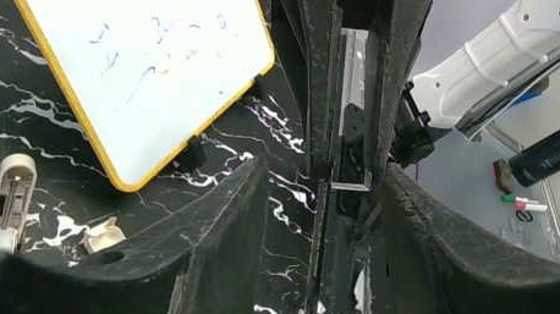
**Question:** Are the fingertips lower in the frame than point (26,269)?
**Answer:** no

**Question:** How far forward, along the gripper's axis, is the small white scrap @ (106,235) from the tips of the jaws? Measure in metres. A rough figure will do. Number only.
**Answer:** 0.09

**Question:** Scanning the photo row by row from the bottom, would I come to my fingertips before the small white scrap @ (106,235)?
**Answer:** no

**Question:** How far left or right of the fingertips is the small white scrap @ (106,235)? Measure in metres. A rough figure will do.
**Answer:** 0.18 to the left

